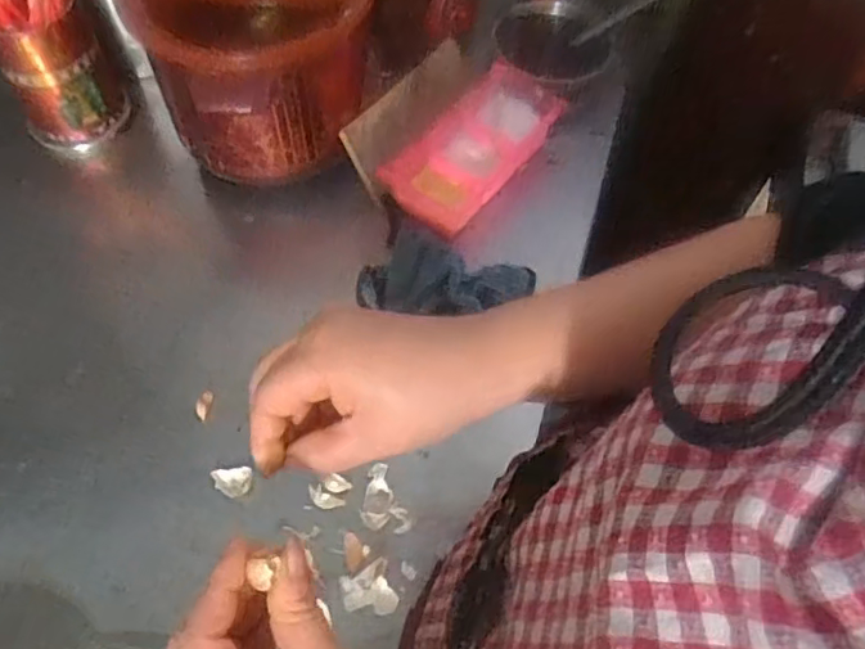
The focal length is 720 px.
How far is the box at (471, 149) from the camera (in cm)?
77.4
